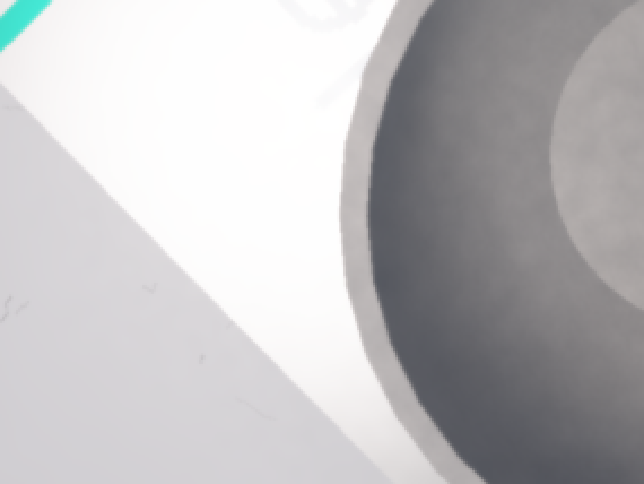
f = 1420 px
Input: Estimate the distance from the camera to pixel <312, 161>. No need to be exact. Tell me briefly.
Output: About 18cm from the camera.
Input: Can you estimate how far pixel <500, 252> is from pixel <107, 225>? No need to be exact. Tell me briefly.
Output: Best guess: 5cm.
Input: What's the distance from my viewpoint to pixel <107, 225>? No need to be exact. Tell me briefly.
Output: Looks like 19cm.
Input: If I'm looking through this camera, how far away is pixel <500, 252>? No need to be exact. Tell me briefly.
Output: About 17cm from the camera.
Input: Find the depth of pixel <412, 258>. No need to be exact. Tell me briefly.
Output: 16cm.
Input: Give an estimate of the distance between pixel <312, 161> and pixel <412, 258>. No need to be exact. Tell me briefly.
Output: Straight line: 3cm.
